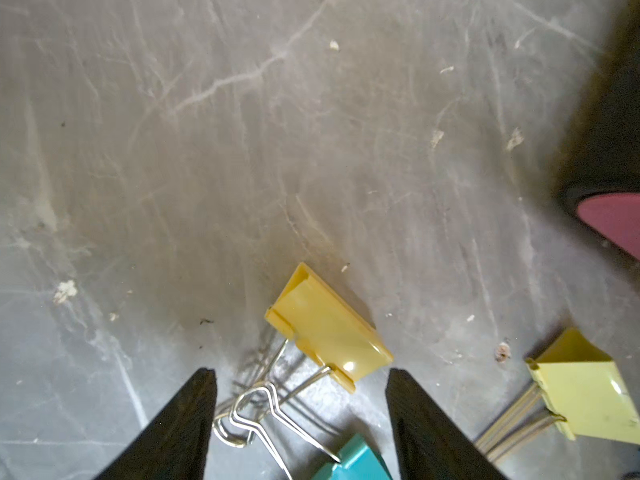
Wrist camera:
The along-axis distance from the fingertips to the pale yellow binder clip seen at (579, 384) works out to 0.027 m.
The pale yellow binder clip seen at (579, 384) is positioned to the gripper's right.
